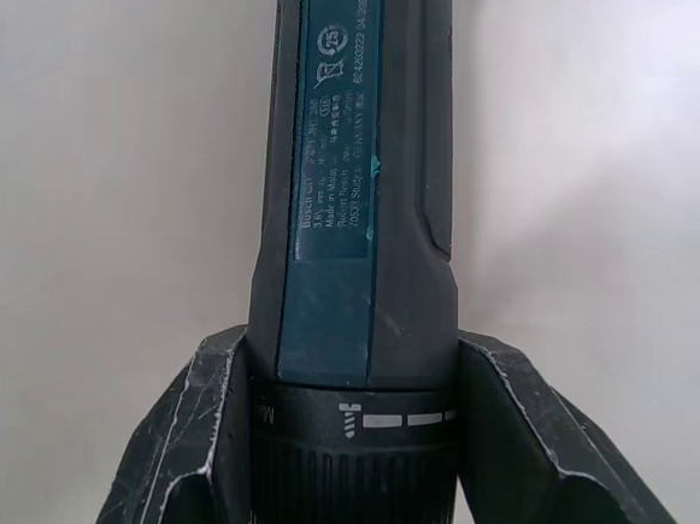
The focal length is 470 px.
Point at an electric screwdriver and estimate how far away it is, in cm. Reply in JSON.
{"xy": [353, 343], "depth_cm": 7.1}
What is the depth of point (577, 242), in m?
0.10
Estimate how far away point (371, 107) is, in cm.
7.4
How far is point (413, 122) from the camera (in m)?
0.08
